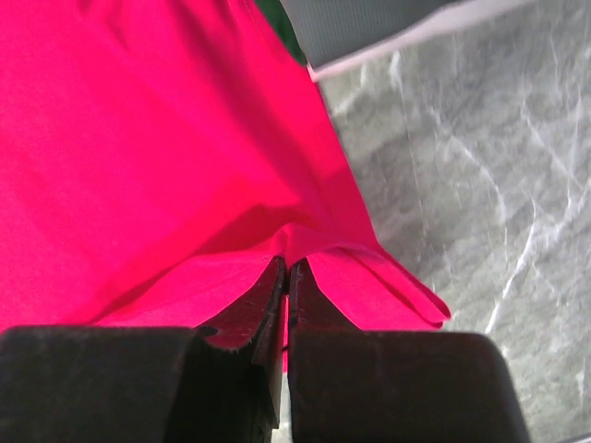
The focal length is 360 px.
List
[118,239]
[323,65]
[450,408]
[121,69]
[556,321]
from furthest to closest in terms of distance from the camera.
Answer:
[556,321], [118,239], [121,69], [323,65], [450,408]

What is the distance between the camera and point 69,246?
21.4 centimetres

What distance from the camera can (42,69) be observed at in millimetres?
179

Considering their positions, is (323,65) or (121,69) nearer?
(323,65)

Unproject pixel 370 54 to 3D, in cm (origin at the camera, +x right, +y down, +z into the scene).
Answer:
(2.9, -7.2, 15.7)

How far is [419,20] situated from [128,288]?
0.212 metres

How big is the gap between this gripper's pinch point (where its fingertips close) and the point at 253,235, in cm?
6.6

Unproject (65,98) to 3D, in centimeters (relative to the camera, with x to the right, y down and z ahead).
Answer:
(-12.2, -6.2, 18.4)

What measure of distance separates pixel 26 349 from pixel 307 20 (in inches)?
5.23

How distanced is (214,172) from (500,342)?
224 mm

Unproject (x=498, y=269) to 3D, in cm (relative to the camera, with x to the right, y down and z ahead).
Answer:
(12.4, 3.1, 22.9)

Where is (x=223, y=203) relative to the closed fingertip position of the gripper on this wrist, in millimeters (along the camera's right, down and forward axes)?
(-39, -27, 55)

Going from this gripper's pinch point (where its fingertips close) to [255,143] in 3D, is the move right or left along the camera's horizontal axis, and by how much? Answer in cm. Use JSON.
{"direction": "left", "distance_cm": 1.9}

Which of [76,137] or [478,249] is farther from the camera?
[478,249]

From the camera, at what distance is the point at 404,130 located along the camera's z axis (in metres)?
0.195

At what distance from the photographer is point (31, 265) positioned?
0.715ft

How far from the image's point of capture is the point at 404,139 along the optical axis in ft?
0.645

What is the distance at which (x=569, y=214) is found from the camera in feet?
0.705

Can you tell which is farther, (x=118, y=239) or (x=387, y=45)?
(x=118, y=239)

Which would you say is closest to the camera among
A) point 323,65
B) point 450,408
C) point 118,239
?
point 450,408

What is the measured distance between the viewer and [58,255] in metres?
0.216

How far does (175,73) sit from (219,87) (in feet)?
0.071

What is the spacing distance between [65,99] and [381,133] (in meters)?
0.166

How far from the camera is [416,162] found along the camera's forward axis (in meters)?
0.202

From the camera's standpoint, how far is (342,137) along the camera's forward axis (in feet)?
0.643

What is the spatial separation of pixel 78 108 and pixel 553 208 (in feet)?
0.889

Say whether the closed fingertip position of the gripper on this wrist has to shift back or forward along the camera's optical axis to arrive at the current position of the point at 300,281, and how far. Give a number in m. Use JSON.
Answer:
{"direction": "back", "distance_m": 0.040}
